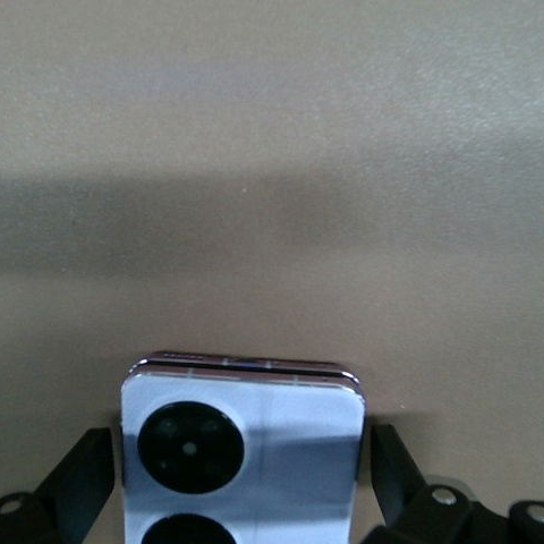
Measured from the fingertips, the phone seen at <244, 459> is 35 mm away.
